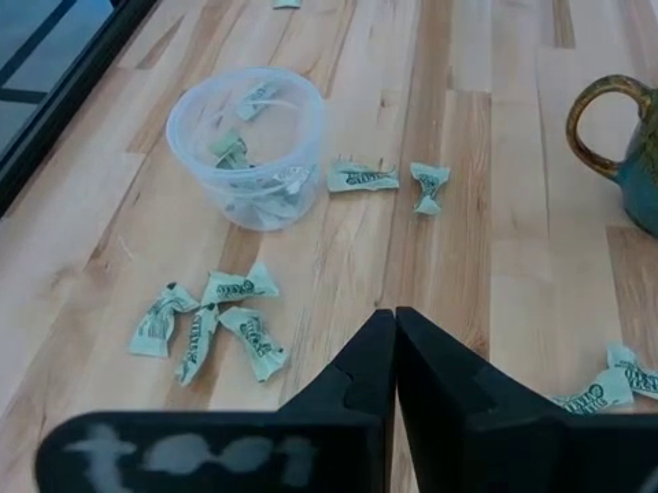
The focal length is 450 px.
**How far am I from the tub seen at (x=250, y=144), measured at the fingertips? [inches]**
Roughly 11.6in

